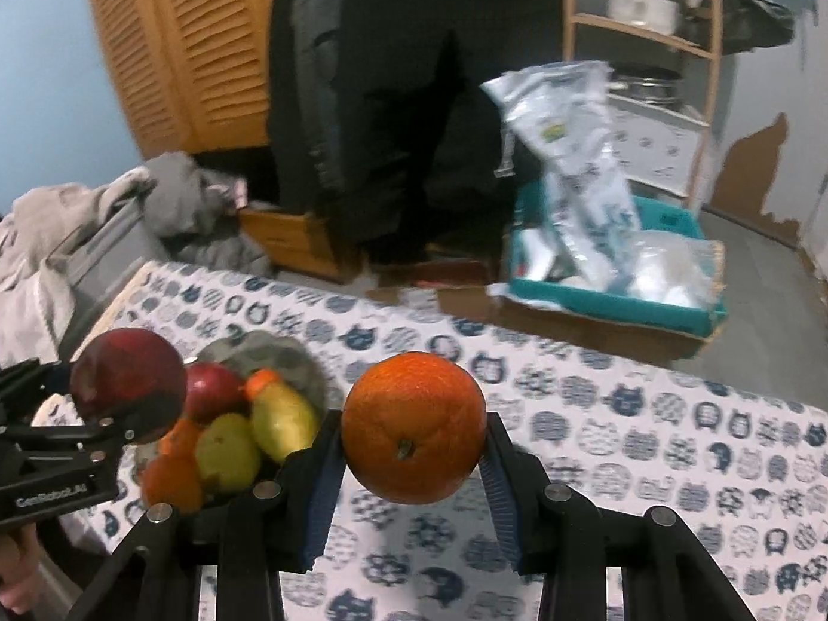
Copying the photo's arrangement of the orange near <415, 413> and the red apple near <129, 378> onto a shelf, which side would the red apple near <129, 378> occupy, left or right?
left
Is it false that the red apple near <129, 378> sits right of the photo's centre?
yes
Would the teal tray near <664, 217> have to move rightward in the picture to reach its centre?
no
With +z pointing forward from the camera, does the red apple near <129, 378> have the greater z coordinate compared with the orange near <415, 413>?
yes
